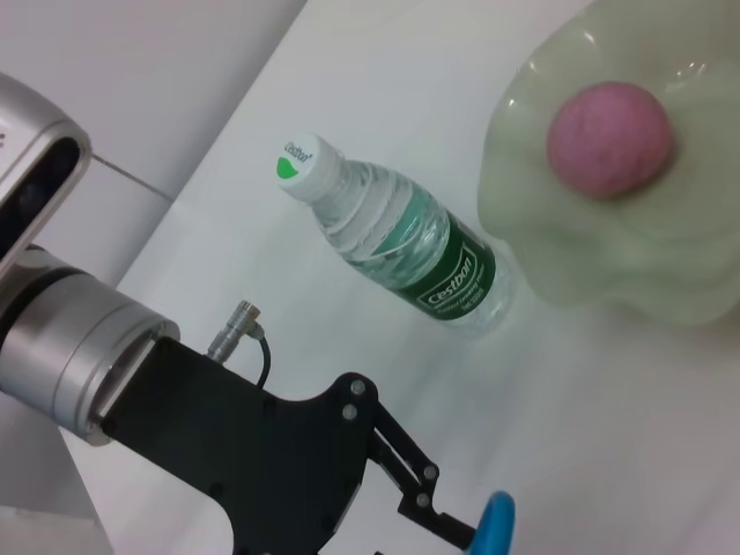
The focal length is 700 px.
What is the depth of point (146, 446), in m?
0.272
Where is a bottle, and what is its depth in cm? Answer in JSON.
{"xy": [399, 249], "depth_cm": 37.2}
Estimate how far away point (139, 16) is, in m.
0.690
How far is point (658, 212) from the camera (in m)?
0.403
